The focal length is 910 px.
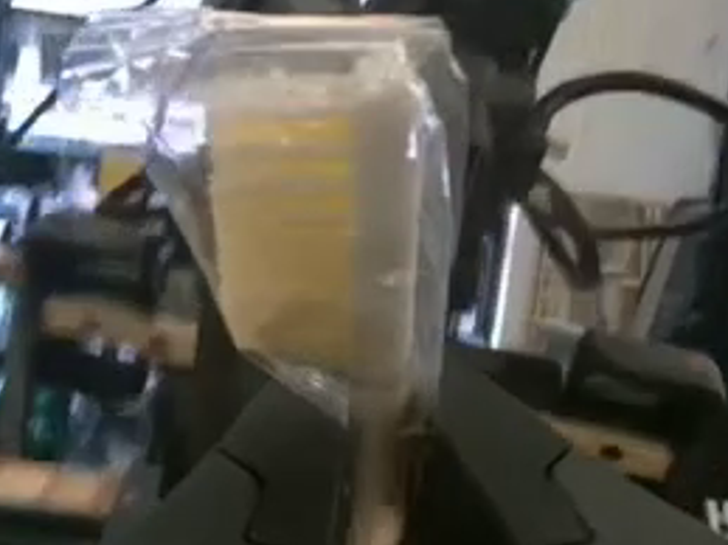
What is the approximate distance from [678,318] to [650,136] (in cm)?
413.9

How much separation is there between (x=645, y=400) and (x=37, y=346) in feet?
0.542

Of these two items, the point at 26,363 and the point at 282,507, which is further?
the point at 26,363

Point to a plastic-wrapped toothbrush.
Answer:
(310, 175)

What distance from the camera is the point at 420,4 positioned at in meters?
0.274

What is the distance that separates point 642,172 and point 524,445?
4741 mm

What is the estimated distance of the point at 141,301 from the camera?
0.250m

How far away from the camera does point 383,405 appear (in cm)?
8.4

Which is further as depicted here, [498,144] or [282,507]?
[498,144]

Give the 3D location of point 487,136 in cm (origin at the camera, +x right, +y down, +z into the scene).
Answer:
(3.0, -3.4, 22.5)

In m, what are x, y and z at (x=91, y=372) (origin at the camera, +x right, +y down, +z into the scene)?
(-0.080, 0.029, 0.262)

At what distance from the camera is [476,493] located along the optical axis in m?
0.070

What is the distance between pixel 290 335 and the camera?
0.271ft

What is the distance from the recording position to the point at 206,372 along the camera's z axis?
23.2 centimetres

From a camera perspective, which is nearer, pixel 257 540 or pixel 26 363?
pixel 257 540

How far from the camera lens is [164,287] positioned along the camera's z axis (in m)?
0.250

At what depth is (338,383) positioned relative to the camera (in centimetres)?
8.3

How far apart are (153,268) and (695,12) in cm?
447.0
